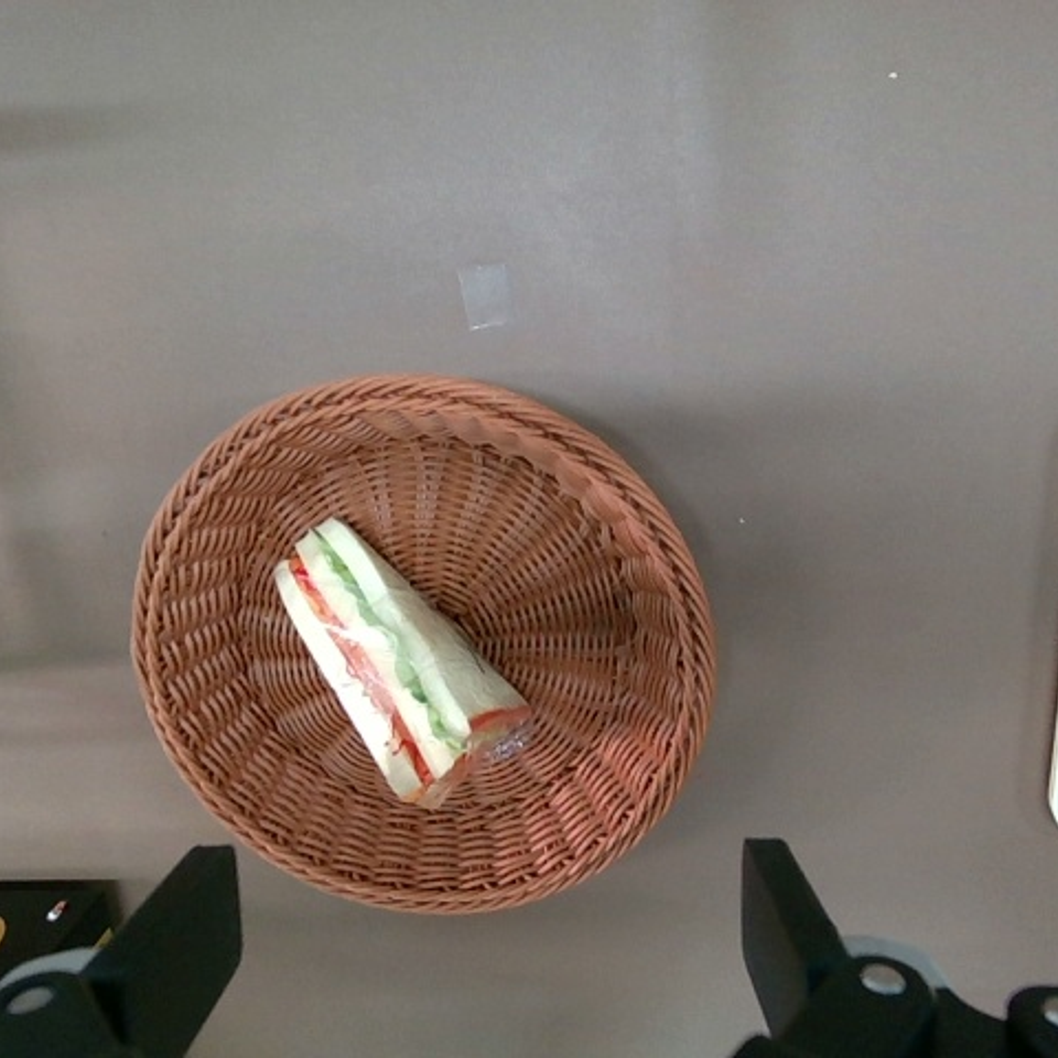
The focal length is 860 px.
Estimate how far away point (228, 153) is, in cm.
42.4
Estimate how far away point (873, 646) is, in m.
0.473
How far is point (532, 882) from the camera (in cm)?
46.2
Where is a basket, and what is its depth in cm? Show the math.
Location: (234, 530)
Endpoints: (133, 645), (713, 645)
Size in pixels = 713 − 133 = 580 px
True size ≈ 29.6 cm
Distance = focal length × true size ÷ size in pixels = 860 × 29.6 ÷ 580 = 43.9 cm
